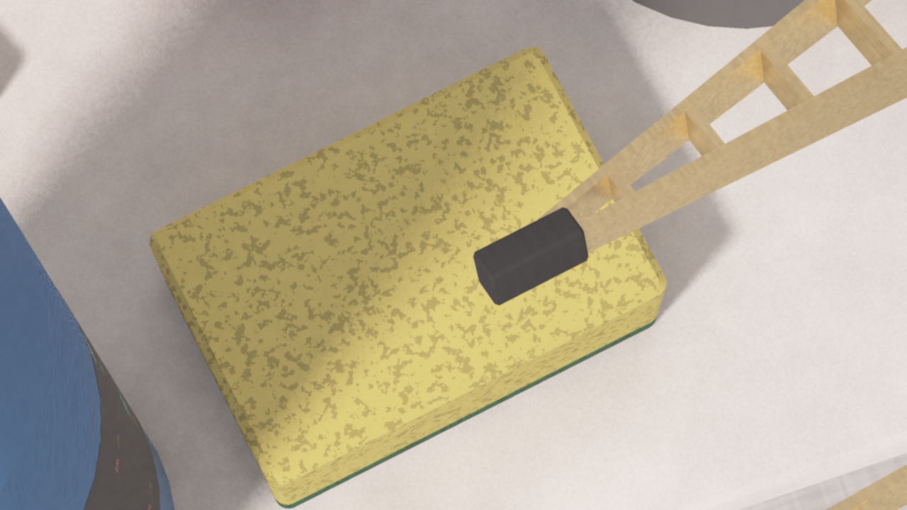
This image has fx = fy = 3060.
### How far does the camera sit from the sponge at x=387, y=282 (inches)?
27.7 inches

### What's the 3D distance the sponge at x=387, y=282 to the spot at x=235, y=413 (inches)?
1.8 inches

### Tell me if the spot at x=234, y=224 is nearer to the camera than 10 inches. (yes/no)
No

